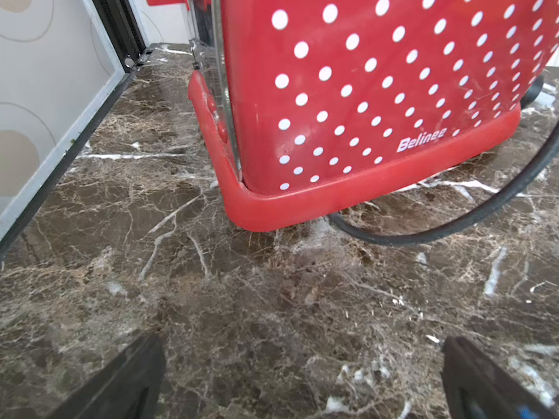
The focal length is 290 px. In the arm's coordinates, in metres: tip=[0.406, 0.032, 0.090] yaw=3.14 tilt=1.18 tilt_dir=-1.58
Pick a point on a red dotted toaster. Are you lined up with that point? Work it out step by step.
Red dotted toaster: pixel (361, 75)
Spot straight below the gripper: (298, 390)
Offset right in the image ≈ 0.029 m
Offset up in the image ≈ 0.106 m
Image right, in the arm's axes = (cos(yaw), sin(yaw)) = (cos(3.14), sin(3.14)) = (-1.000, 0.002)
Image up, in the arm's axes = (-sin(yaw), cos(yaw)) = (-0.002, -1.000)
Move = offset right * image right + offset up * image up = 0.029 * (-1.000, 0.002) + 0.106 * (-0.002, -1.000) = (-0.029, -0.106) m
Goal = tip + move = (0.406, 0.032) + (-0.029, -0.106) = (0.377, -0.074) m
Distance to move = sqrt((-0.029)^2 + (-0.106)^2) = 0.110 m
Lined up (within 0.02 m)? 0.110 >= 0.02, so no
